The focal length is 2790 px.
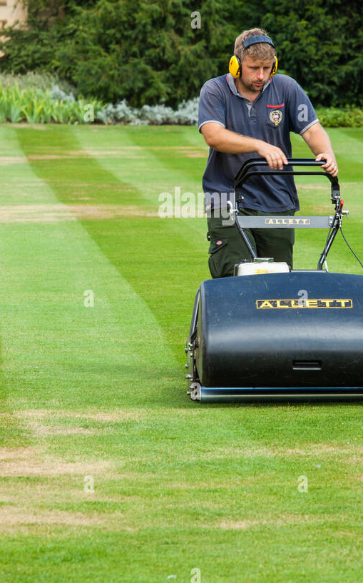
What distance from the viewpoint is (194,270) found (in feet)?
77.7

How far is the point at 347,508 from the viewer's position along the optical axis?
10.5m

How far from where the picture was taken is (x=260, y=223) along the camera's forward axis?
47.0 feet

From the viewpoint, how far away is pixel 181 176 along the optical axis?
36385 mm

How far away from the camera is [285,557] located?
949 cm

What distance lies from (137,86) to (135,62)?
1.50 ft

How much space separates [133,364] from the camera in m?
16.4

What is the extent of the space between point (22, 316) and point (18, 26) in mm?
39891

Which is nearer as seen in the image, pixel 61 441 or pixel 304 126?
pixel 61 441

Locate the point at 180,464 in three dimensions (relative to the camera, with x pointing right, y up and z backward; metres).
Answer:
(-0.01, -0.73, -11.84)

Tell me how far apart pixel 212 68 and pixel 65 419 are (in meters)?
39.1

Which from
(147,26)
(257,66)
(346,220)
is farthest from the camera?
(147,26)

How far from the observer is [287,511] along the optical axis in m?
10.5

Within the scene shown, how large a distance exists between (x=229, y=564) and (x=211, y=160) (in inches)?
246

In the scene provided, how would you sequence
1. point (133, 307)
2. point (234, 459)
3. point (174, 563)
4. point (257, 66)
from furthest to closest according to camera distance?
1. point (133, 307)
2. point (257, 66)
3. point (234, 459)
4. point (174, 563)

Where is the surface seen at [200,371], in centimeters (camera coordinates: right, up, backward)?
(9, -39, -1365)

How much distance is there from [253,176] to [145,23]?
36.2 meters

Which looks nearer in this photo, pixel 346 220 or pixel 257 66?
pixel 257 66

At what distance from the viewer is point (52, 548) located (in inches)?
381

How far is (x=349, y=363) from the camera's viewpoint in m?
13.2

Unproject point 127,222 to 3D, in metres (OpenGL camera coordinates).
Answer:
(-0.57, 0.72, -29.40)

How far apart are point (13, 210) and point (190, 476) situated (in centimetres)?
1977

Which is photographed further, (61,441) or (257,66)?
(257,66)
